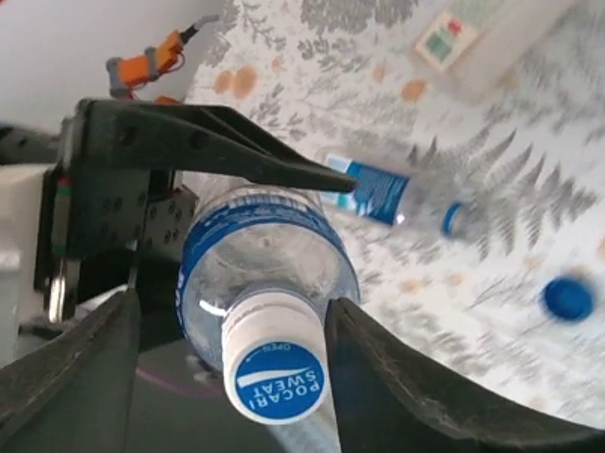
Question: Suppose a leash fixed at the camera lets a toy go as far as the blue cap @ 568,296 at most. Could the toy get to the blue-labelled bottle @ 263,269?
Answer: Yes

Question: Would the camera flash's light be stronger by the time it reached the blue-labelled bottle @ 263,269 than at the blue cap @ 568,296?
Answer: Yes

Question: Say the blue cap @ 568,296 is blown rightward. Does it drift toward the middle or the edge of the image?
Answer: The edge

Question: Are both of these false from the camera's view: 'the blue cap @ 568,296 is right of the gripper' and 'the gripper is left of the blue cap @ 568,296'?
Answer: No

